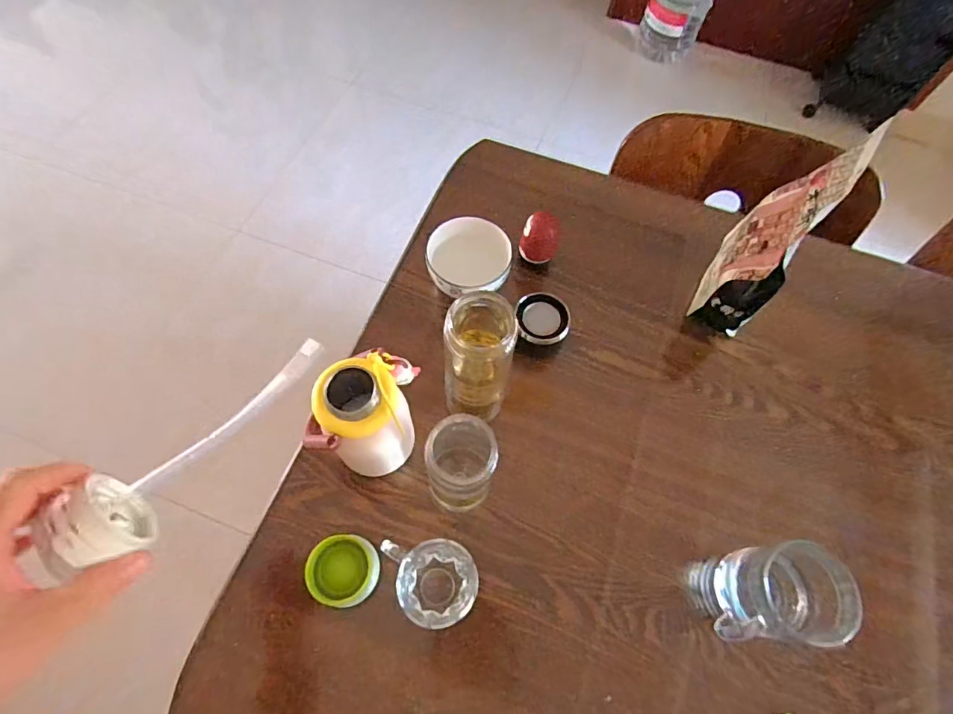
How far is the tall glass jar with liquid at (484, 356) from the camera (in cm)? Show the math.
Edges: (487, 291), (461, 413)
True size ≈ 13.3 cm
Size in the image = √((487 - 461)² + (413 - 291)²) = 125 px
Focal length ≈ 490 px
Depth = focal length × true size / size in the image = 490 × 13.3 / 125 = 52.1 cm
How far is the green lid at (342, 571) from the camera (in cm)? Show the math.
Edges: (303, 570), (381, 570)
True size ≈ 7.7 cm
Size in the image = 381 - 303 = 78 px
Depth = focal length × true size / size in the image = 490 × 7.7 / 78 = 48.4 cm
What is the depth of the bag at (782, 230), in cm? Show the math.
Edges: (890, 118), (731, 336)
True size ≈ 34.0 cm
Size in the image = √((890 - 731)² + (336 - 118)²) = 270 px
Depth = focal length × true size / size in the image = 490 × 34.0 / 270 = 61.7 cm
